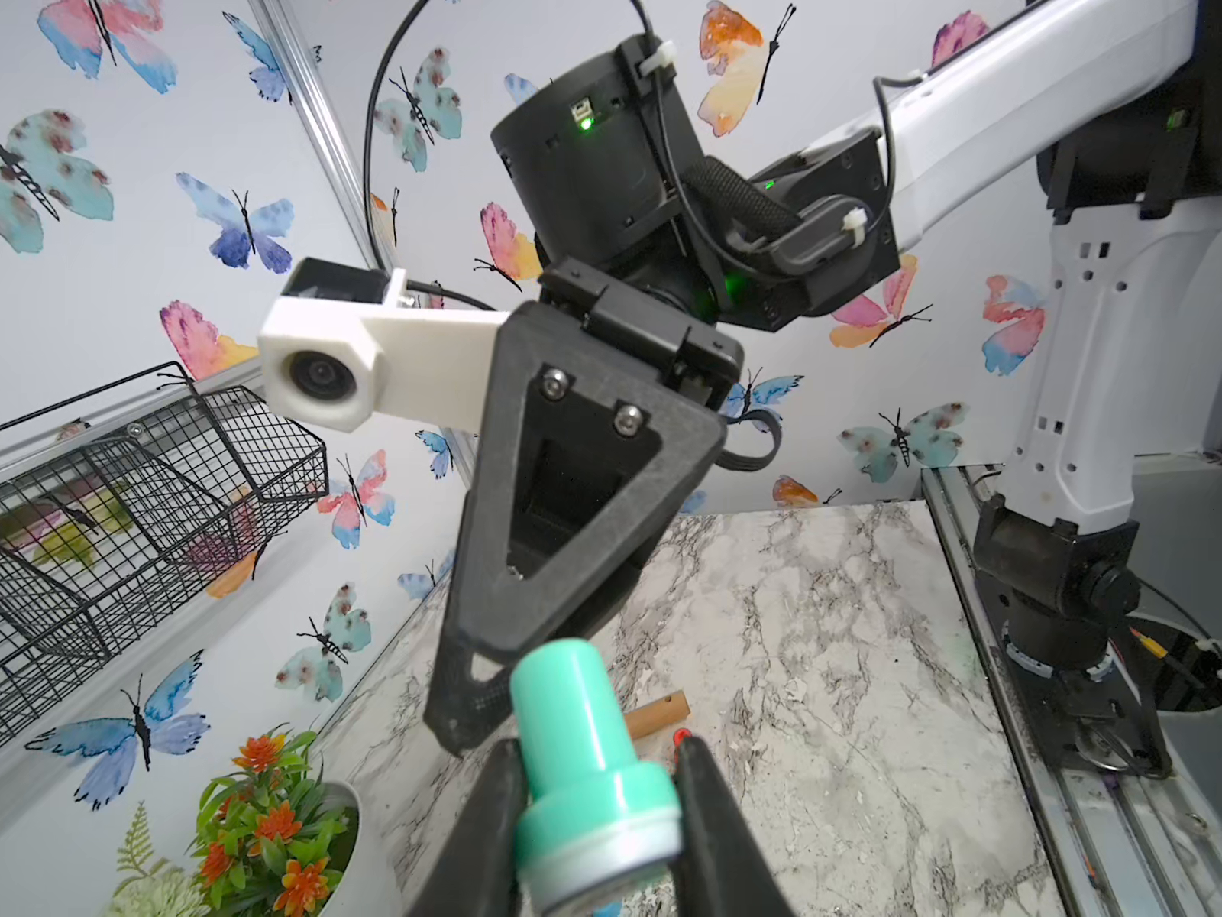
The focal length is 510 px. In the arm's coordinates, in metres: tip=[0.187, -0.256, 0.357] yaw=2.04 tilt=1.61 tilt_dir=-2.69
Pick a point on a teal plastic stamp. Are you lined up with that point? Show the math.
Teal plastic stamp: at (573, 714)
Spot straight below the gripper: (588, 758)
Gap right in the image ~ 0.003 m
Gap up in the image ~ -0.005 m (as if seen from straight overhead; perspective puts the point's pixel above the landing spot)
Image right, in the arm's axes = (cos(yaw), sin(yaw)) = (cos(2.04), sin(2.04)) = (-0.452, 0.892)
Image up, in the arm's axes = (-sin(yaw), cos(yaw)) = (-0.892, -0.452)
Move = gap right * image right + gap up * image up = 0.003 * (-0.452, 0.892) + (-0.005) * (-0.892, -0.452) = (0.003, 0.005) m
Target = tip + move = (0.187, -0.256) + (0.003, 0.005) = (0.190, -0.251) m
Length of the move = sqrt(0.003**2 + 0.005**2) = 0.006 m
Lined up (within 0.02 m)? 0.006 < 0.02, so yes
